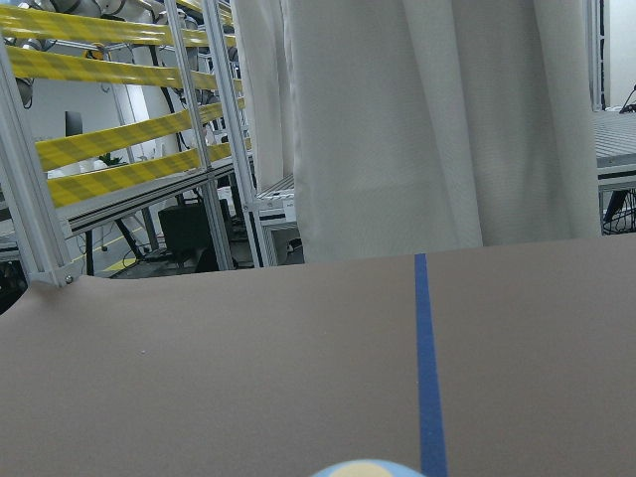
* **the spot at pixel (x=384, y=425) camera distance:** 22 cm.
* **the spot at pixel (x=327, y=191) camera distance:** 102 cm.
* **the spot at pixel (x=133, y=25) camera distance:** 183 cm.
